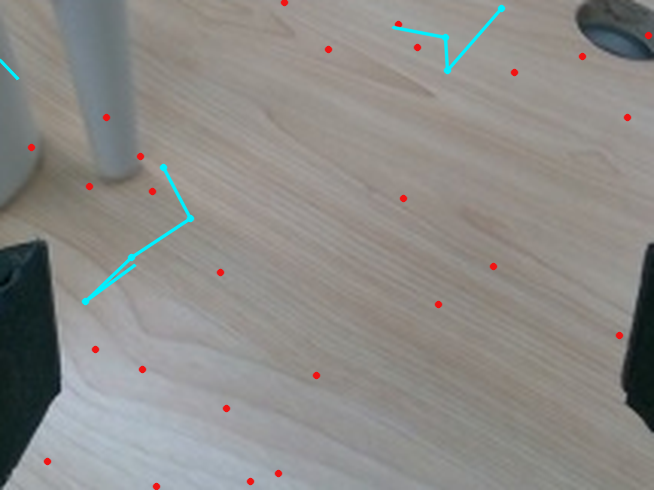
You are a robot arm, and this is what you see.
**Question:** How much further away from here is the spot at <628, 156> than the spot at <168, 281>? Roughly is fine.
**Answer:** Approx. 0.06 m

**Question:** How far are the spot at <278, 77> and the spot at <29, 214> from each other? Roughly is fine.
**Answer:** Approx. 0.12 m

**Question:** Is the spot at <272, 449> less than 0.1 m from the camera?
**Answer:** No

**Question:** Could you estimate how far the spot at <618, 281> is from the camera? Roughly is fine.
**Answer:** Approx. 0.25 m

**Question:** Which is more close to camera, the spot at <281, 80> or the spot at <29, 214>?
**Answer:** The spot at <29, 214>

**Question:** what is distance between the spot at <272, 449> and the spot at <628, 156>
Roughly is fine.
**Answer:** Approx. 0.20 m

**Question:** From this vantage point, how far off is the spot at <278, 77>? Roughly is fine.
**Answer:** Approx. 0.29 m

